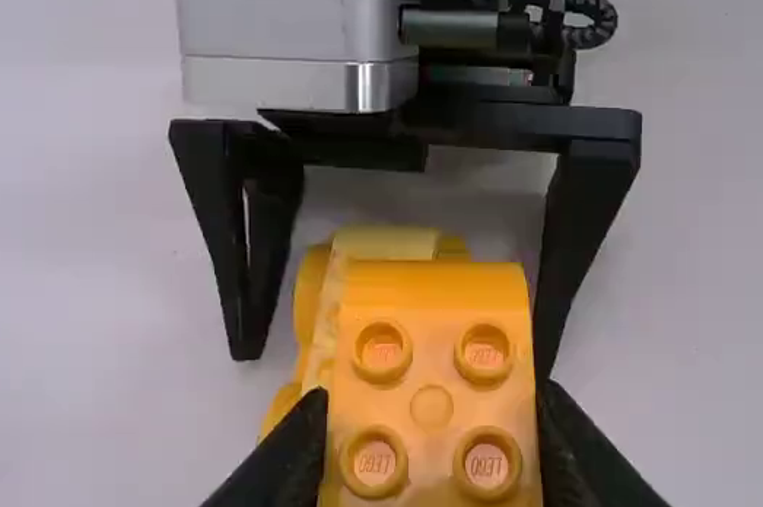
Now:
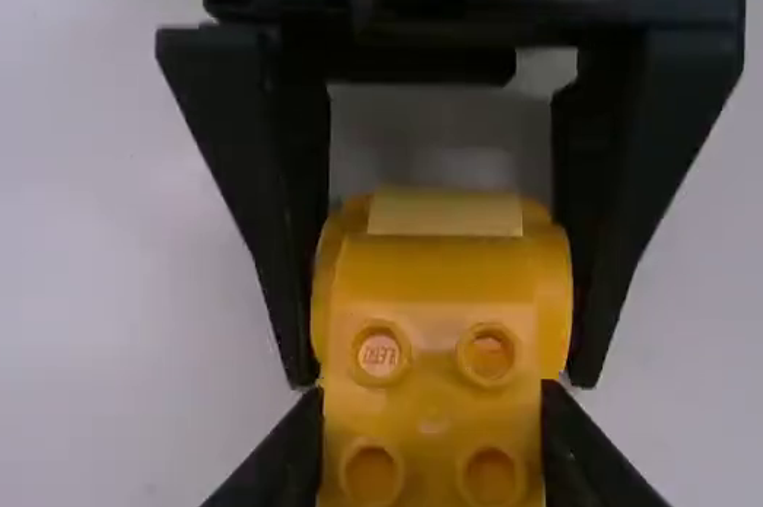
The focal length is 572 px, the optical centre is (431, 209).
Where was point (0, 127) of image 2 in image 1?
[88, 251]
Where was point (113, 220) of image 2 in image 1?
[173, 312]
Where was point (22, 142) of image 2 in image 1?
[104, 260]
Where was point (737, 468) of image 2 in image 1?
[655, 458]
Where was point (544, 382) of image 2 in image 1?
on the gripper
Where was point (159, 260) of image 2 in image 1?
[208, 338]
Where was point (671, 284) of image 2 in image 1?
[595, 323]
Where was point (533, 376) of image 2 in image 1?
moved
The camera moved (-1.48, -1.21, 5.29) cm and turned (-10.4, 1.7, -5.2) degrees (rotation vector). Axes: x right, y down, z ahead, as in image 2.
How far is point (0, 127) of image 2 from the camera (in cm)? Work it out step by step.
Same point in image 1: (88, 251)
Lens distortion: small
Without the rotation = (88, 251) rotated by (10.4, -1.7, 5.2) degrees = (64, 114)
Disparity in x = 64 - 0 = 64 px
Pixels from centre = 64 - 431 = -367 px
Depth = (focal length * move right - pixels from centre * move ahead) / disparity = (572 * (-1.48) - (-367) * 5.29) / 64 = (-846.56 - (-1941.43)) / 64 = 1094.87 / 64 = 17.1 cm
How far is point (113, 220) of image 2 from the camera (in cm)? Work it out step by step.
Same point in image 1: (173, 312)
Lens distortion: small
Without the rotation = (173, 312) rotated by (10.4, -1.7, 5.2) degrees = (152, 183)
Disparity in x = 152 - 113 = 39 px
Pixels from centre = 152 - 431 = -279 px
Depth = (focal length * move right - pixels from centre * move ahead) / disparity = (572 * (-1.48) - (-279) * 5.29) / 39 = (-846.56 - (-1475.91)) / 39 = 629.35 / 39 = 16.1 cm
